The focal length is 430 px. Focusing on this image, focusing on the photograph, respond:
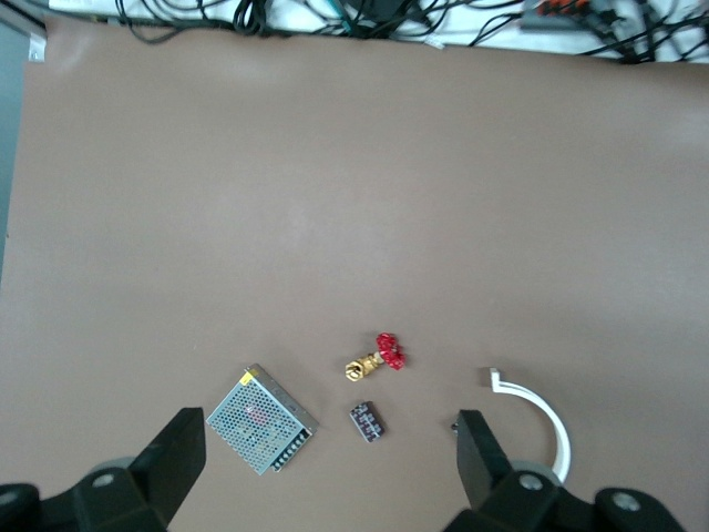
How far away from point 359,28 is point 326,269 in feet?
1.098

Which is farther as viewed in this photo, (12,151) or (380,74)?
(12,151)

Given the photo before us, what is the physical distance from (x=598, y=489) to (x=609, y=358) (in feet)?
0.557

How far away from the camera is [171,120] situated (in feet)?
2.146

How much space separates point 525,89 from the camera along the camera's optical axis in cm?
55.9

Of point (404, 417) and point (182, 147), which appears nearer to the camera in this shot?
point (404, 417)

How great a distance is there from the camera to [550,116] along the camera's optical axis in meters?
0.554

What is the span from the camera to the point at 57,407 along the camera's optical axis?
0.696 m

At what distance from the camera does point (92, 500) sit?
9.9 cm

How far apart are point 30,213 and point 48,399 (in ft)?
1.010

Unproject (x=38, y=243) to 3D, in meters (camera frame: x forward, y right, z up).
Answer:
(0.699, -0.526, 0.045)

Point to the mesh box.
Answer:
[264,418]

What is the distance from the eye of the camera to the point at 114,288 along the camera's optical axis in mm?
675

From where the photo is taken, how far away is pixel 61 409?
0.695 m

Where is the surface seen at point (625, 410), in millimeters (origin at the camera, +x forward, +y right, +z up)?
(541, 340, -178)

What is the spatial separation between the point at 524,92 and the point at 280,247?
39.2 cm

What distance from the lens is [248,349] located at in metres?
0.635

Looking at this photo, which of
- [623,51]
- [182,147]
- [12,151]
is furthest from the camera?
[12,151]
